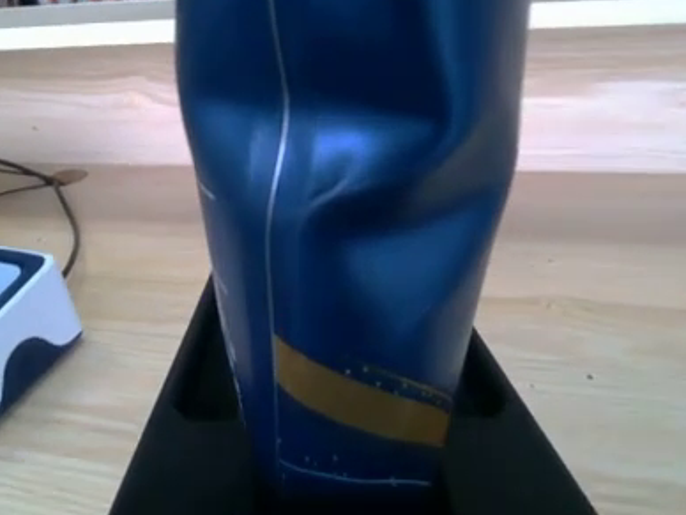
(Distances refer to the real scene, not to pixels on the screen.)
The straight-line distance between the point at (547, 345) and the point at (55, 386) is 32 cm.
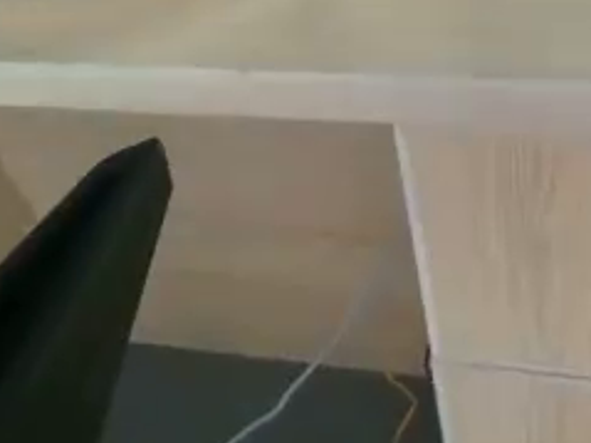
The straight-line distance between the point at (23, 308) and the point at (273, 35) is 21 cm.
